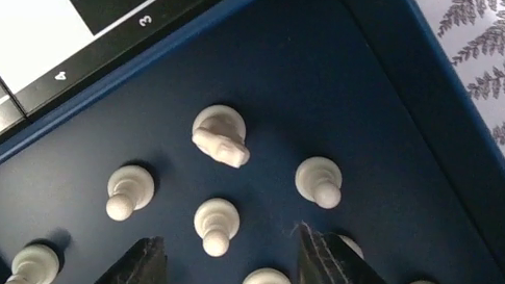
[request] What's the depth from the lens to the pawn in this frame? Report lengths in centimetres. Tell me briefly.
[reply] Roughly 15.1 cm from the viewpoint.
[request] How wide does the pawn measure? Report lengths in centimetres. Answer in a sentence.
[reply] It measures about 1.6 cm.
